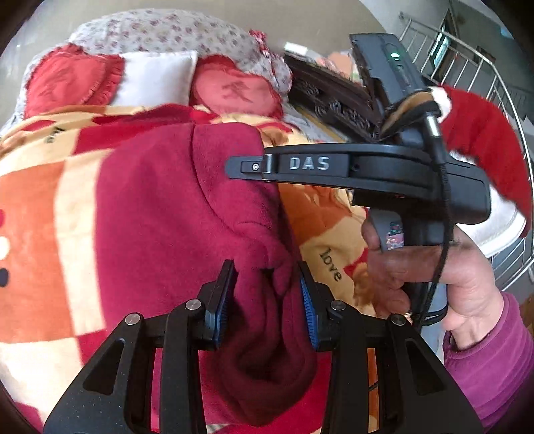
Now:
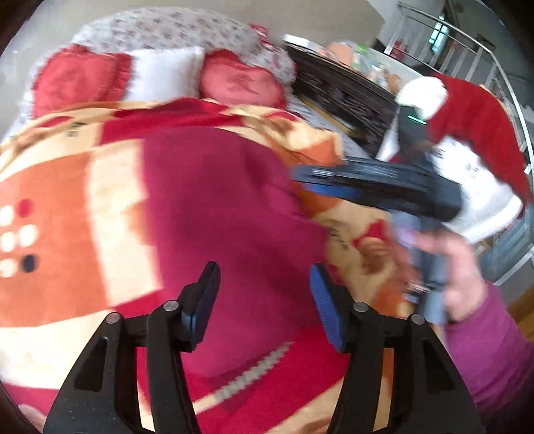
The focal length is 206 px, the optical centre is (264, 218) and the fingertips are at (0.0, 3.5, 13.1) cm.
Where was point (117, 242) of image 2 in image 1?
[82, 265]
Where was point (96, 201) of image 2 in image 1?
[66, 217]
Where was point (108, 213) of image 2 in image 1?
[75, 231]
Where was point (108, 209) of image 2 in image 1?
[76, 227]
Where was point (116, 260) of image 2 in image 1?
[81, 285]
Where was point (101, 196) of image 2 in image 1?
[70, 211]
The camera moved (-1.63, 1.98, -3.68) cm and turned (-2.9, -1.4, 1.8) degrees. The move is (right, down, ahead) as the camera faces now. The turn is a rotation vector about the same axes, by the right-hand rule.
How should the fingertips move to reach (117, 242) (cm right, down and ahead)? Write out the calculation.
Match in image 1: (82, 265)
Lens distortion: too large to triangulate
Depth by eye ≈ 19.6 cm
Right of the camera ≈ -17.2 cm
Down from the camera ≈ 2.8 cm
Offset = (right, down, depth) - fingertips = (-17.2, 2.8, 19.6) - (0.0, 3.5, 13.1) = (-17.2, -0.7, 6.5) cm
Between the fingers? no
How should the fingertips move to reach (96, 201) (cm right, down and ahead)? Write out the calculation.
Match in image 1: (66, 217)
Lens distortion: too large to triangulate
Depth by eye ≈ 19.7 cm
Right of the camera ≈ -21.2 cm
Down from the camera ≈ -2.2 cm
Offset = (right, down, depth) - fingertips = (-21.2, -2.2, 19.7) - (0.0, 3.5, 13.1) = (-21.2, -5.7, 6.6) cm
Between the fingers? no
